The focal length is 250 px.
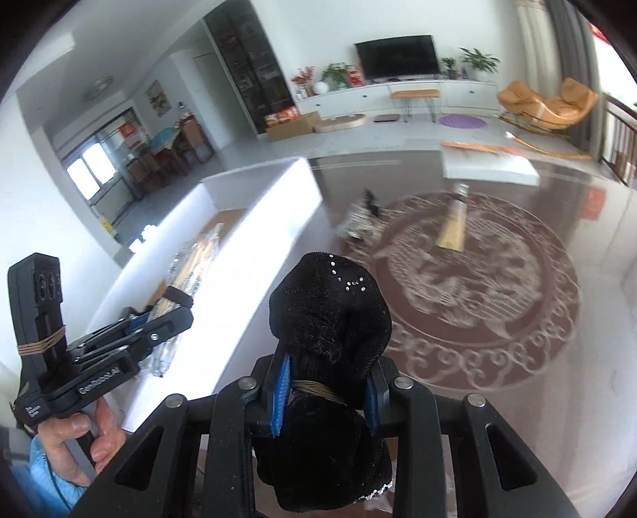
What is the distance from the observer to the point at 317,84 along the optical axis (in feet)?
7.742

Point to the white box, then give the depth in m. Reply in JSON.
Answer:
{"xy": [254, 223], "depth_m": 0.330}

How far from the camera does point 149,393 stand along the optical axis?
19.4 centimetres

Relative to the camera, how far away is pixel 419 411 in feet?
0.209

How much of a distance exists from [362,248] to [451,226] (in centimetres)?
13.5

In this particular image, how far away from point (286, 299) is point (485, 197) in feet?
1.332

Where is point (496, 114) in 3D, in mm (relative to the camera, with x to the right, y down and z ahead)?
(1868, -1712, 1702)

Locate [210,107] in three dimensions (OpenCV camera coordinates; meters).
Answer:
(-2.072, -3.090, 3.437)

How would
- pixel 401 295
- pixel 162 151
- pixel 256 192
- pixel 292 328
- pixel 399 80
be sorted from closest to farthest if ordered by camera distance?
pixel 292 328 < pixel 401 295 < pixel 256 192 < pixel 399 80 < pixel 162 151

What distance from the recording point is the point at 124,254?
2.327m

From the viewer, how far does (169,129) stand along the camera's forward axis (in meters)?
3.208

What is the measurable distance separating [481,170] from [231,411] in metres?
0.506

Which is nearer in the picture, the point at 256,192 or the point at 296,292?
the point at 296,292

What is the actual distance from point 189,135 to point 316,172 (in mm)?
4207

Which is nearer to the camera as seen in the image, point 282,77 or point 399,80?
point 399,80

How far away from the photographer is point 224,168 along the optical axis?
2865 mm

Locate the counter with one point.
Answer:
(597, 350)

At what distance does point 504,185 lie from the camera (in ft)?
1.146

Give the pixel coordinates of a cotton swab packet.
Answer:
(187, 275)

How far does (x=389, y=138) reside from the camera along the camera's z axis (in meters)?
1.867
